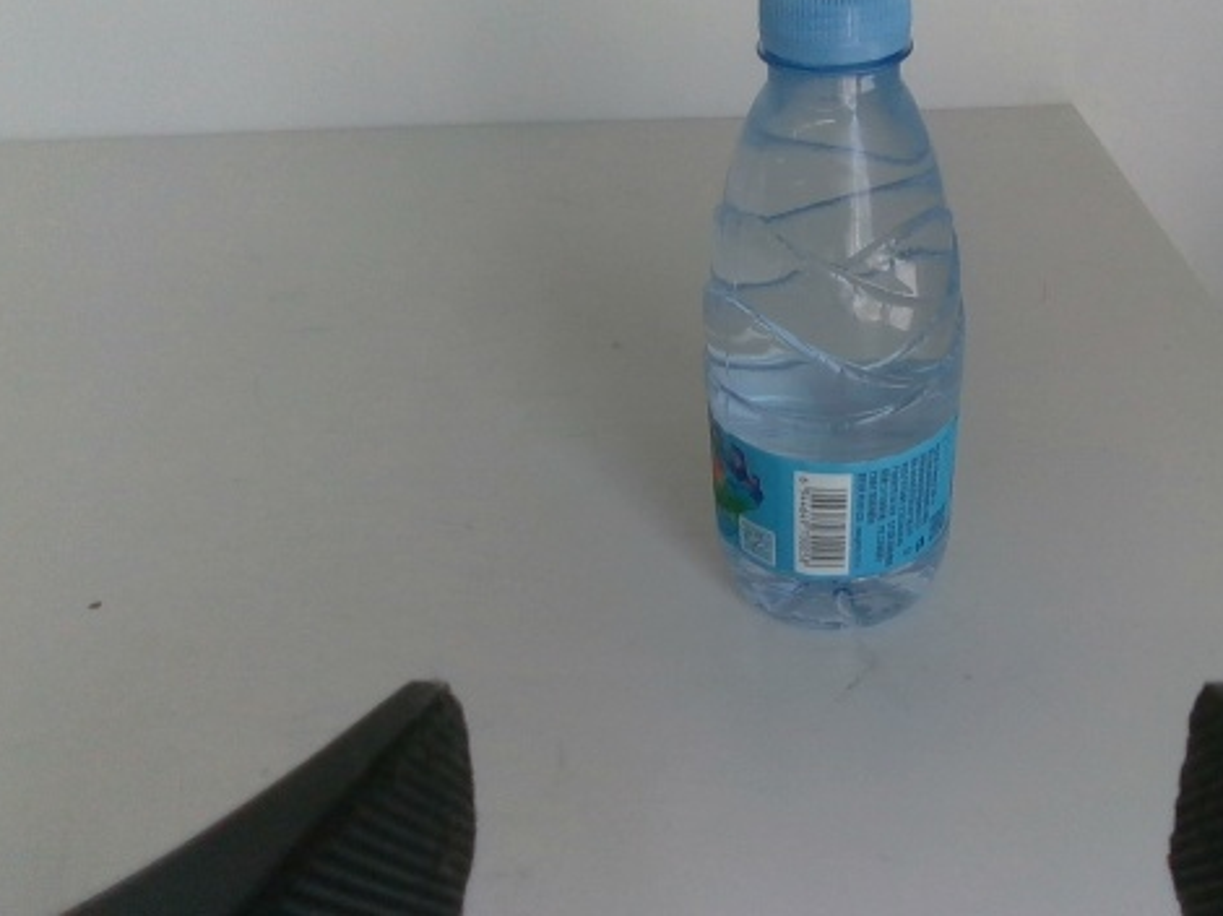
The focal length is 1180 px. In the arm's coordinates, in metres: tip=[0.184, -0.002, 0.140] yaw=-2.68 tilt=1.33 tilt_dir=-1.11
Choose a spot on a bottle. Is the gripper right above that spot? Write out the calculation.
Bottle: pixel (833, 347)
Where the gripper would land: below the image
Offset right in the image ≈ 0.008 m
Offset up in the image ≈ 0.153 m
Image right, in the arm's axes = (cos(yaw), sin(yaw)) = (cos(-2.68), sin(-2.68)) = (-0.895, -0.445)
Image up, in the arm's axes = (-sin(yaw), cos(yaw)) = (0.445, -0.895)
Move = offset right · image right + offset up · image up = 0.008 · (-0.895, -0.445) + 0.153 · (0.445, -0.895) = (0.061, -0.140) m
New position = tip + move = (0.184, -0.002) + (0.061, -0.140) = (0.245, -0.142) m
Distance to move = √(0.061² + (-0.140)²) = 0.153 m
Lined up (within 0.02 m)? 0.153 ≥ 0.02, so no
